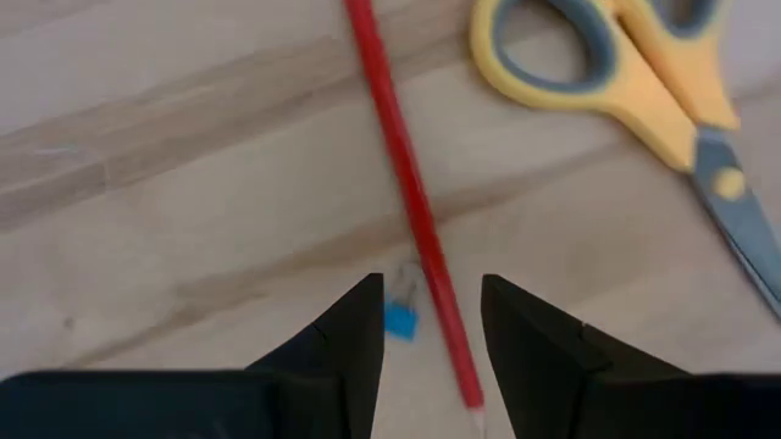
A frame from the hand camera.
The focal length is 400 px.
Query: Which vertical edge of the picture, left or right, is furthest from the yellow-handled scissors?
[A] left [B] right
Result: [A] left
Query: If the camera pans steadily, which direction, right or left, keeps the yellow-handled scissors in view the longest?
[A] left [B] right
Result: [B] right
